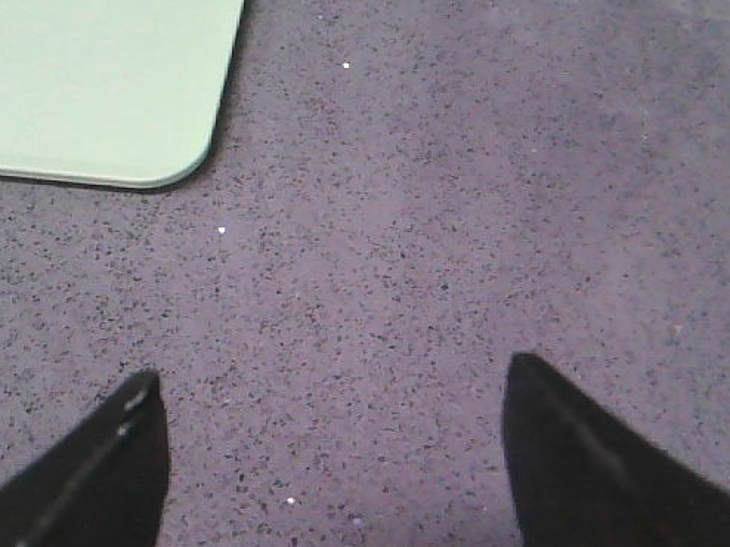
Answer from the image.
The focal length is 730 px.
**what's the forward distance to the light-green tray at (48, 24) from the fingertips along the gripper's pointing direction**
Close to 371 millimeters.

**gripper to the light-green tray: go left or go right?**
Left, as far as I can tell.

